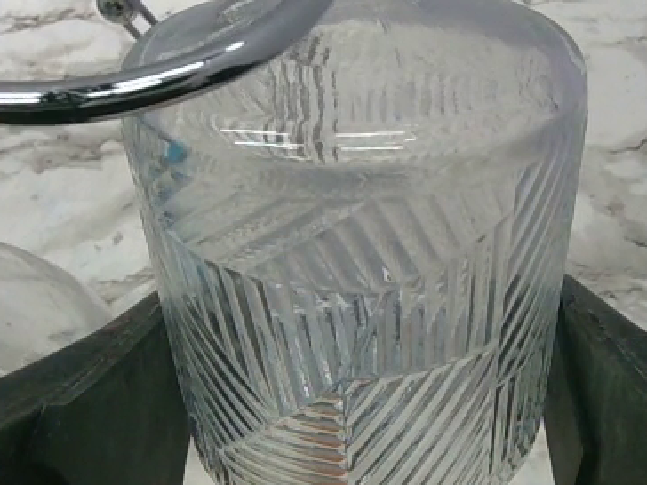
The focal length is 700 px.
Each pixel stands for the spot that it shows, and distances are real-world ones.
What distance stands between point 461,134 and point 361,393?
0.039m

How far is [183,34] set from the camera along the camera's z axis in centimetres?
10.1

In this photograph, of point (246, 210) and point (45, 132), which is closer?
point (246, 210)

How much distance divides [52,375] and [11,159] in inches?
18.33

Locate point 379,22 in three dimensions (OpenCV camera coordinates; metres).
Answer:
(0.007, -0.029, 0.090)

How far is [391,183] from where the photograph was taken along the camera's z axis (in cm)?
8.3

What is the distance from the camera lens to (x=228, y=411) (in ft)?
0.361

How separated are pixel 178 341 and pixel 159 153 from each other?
39 millimetres

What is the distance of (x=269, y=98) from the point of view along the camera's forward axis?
87mm

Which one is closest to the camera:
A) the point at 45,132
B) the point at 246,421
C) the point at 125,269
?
the point at 246,421

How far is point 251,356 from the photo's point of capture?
0.101 metres

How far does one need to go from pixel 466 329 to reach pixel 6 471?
0.188 feet

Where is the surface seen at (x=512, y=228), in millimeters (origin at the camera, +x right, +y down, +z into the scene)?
(25, -2, 91)

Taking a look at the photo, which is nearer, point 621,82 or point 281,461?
point 281,461

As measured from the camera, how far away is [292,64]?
88 millimetres

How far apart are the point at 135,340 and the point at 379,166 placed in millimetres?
53

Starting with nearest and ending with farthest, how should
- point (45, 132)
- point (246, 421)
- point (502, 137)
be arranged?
point (502, 137) < point (246, 421) < point (45, 132)

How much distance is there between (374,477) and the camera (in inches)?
4.21

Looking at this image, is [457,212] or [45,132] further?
[45,132]

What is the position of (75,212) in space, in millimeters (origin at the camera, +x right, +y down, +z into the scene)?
(-164, -21, 486)

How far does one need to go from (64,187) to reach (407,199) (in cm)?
45.5

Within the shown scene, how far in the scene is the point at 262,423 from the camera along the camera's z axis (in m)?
0.106

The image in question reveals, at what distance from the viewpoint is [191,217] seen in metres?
0.094
